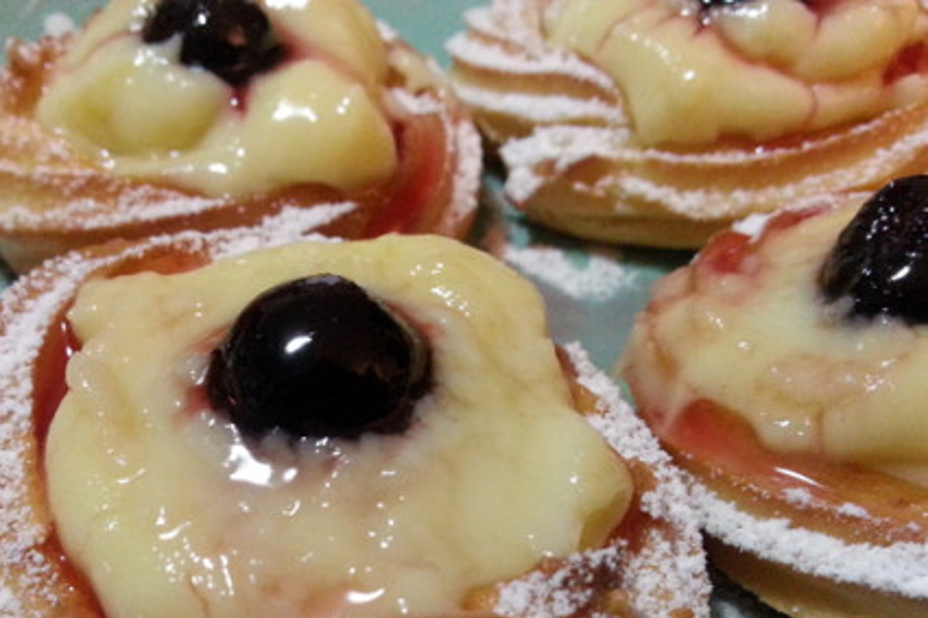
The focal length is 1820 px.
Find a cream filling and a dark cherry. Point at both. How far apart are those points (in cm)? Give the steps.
Cream filling: pixel (317, 503), depth: about 16.1 cm
Dark cherry: pixel (319, 363), depth: about 15.9 cm
Gap across the image: about 1.2 cm
Depth gap = 16.1 - 15.9 = 0.2 cm
Total distance = sqrt(gap across the image^2 + depth gap^2) = sqrt(1.2^2 + 0.2^2) = 1.2 cm
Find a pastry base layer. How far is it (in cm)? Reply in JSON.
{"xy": [129, 208], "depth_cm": 21.6}
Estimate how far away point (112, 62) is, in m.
0.221
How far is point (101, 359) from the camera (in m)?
0.175
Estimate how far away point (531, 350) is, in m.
0.181
